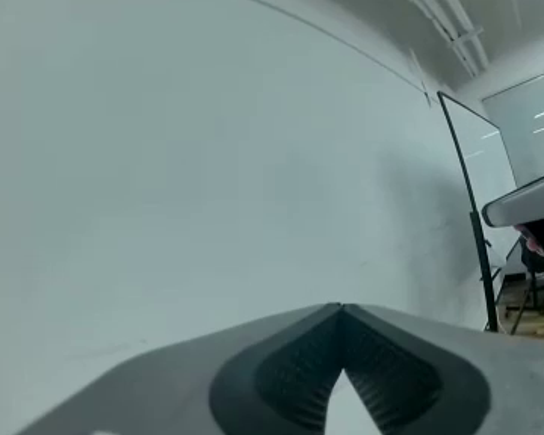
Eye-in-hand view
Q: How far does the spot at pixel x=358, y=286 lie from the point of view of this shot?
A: About 0.695m.
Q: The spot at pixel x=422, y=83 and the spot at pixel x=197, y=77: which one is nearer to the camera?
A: The spot at pixel x=197, y=77.
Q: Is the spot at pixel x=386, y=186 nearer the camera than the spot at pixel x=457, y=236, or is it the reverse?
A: The spot at pixel x=386, y=186.
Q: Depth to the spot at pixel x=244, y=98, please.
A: About 0.609m.
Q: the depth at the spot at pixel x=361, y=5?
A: About 1.116m.
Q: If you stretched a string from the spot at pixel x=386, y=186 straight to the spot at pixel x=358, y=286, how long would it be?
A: About 0.432m.
